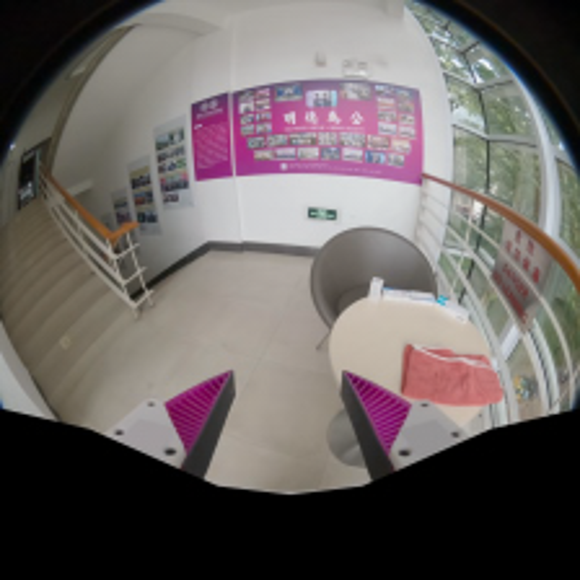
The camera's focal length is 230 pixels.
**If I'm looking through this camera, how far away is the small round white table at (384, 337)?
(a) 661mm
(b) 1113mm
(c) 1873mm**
a

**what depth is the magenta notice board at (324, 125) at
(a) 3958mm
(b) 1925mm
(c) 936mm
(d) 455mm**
b

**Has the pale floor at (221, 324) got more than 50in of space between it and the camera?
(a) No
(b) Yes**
b

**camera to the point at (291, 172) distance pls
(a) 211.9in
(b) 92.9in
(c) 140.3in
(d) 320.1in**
b

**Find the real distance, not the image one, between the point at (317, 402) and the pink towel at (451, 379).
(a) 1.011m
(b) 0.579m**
a

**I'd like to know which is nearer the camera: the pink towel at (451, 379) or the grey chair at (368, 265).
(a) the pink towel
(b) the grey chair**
a

